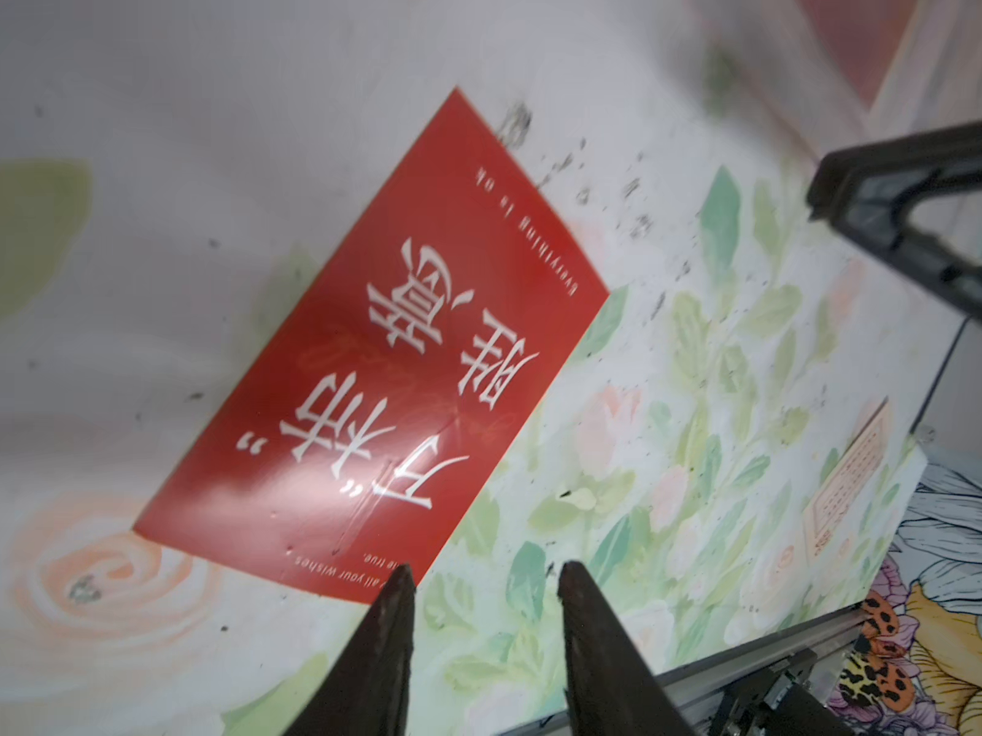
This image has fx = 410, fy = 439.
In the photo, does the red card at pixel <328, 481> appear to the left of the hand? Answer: Yep
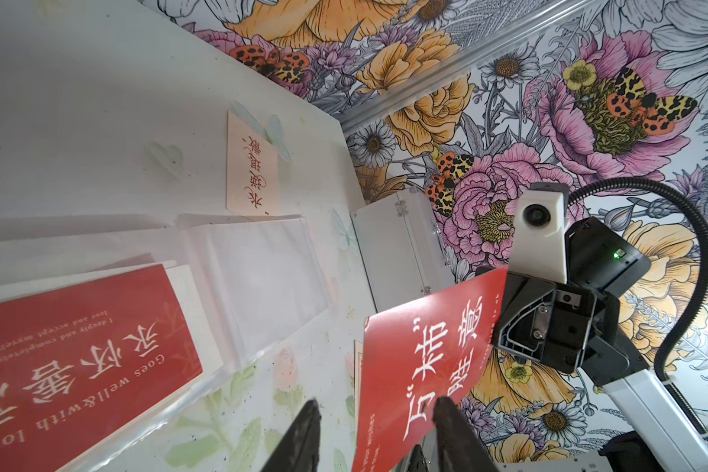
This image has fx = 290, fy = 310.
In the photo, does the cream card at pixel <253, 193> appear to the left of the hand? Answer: Yep
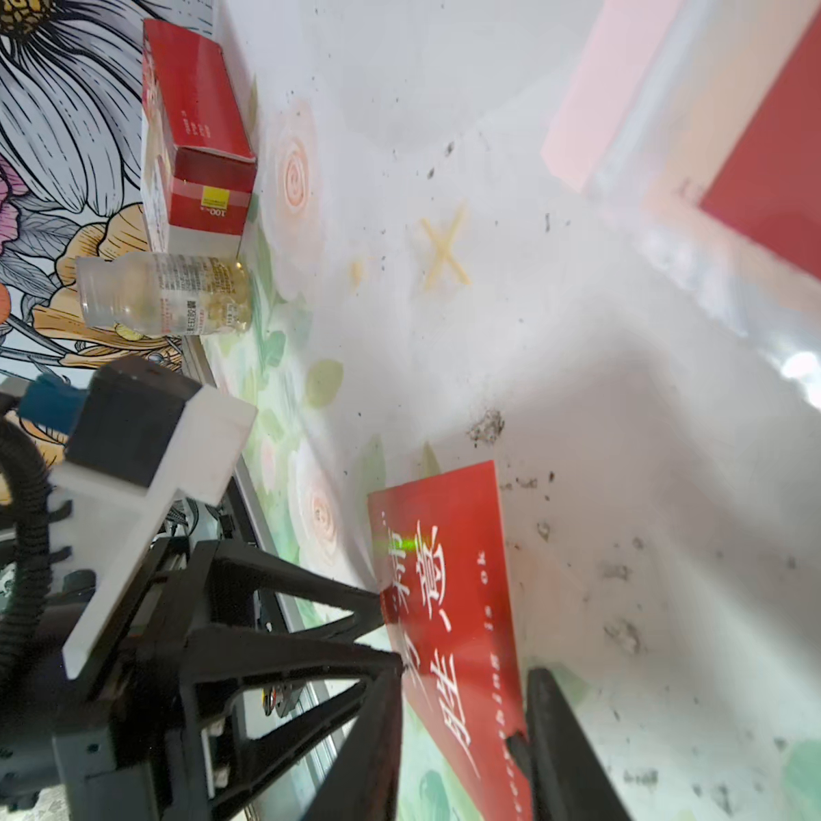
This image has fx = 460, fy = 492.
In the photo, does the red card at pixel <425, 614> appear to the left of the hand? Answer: Yep
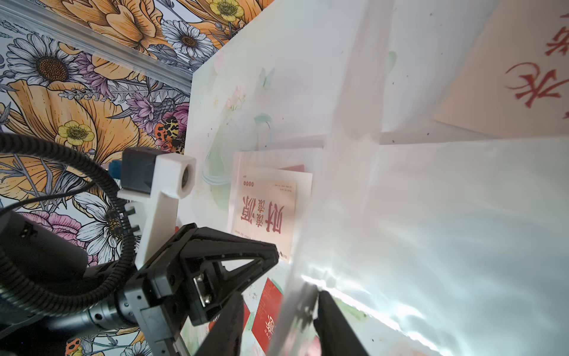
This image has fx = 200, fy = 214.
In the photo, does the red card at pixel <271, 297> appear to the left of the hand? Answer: Yep
